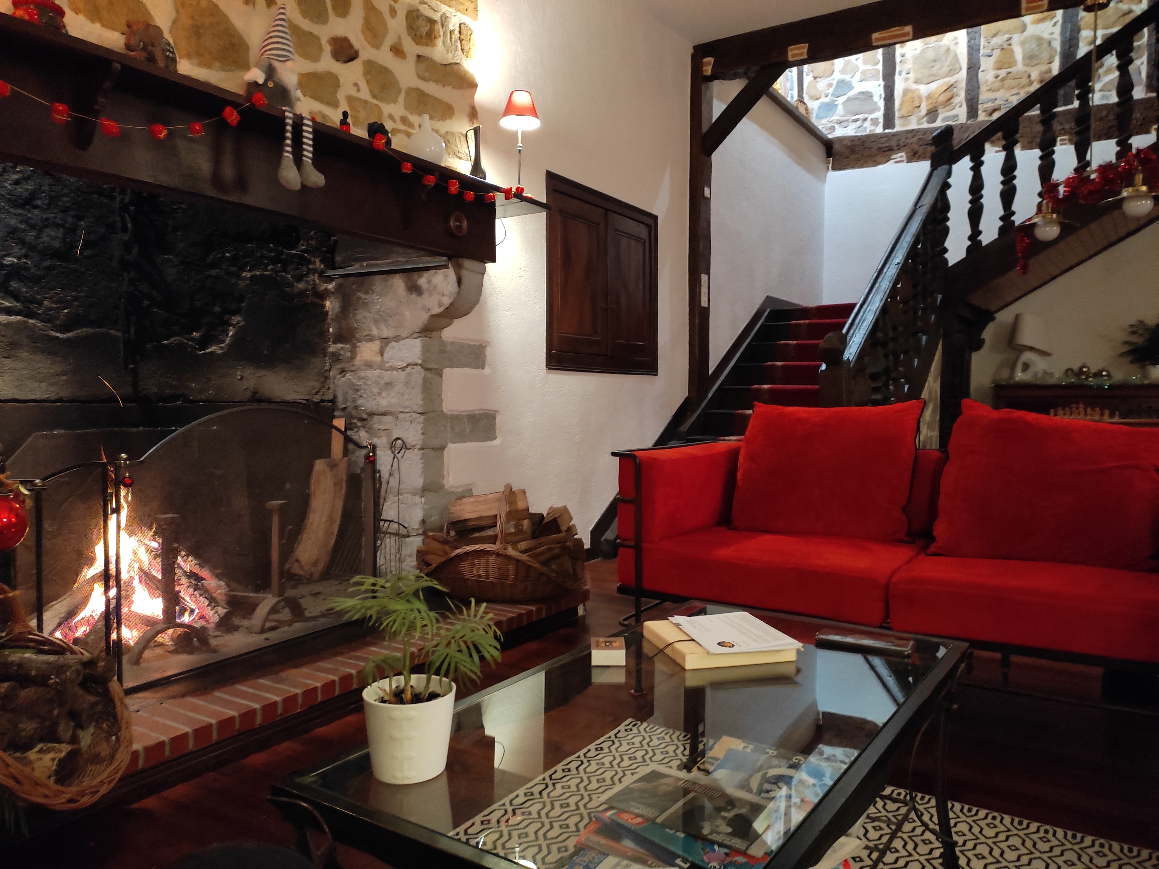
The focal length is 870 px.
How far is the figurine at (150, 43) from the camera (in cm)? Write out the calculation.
Endpoints: (125, 35), (176, 54)
Actual size ≈ 15.2 cm
Apparent size = √((176 − 125)² + (54 − 35)²) = 54 px
Distance = focal length × actual size ÷ apparent size = 870 × 15.2 ÷ 54 = 244.9 cm
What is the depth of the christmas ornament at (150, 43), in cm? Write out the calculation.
Endpoints: (125, 36), (176, 55)
Actual size ≈ 15.3 cm
Apparent size = √((176 − 125)² + (55 − 36)²) = 54 px
Distance = focal length × actual size ÷ apparent size = 870 × 15.3 ÷ 54 = 246.5 cm
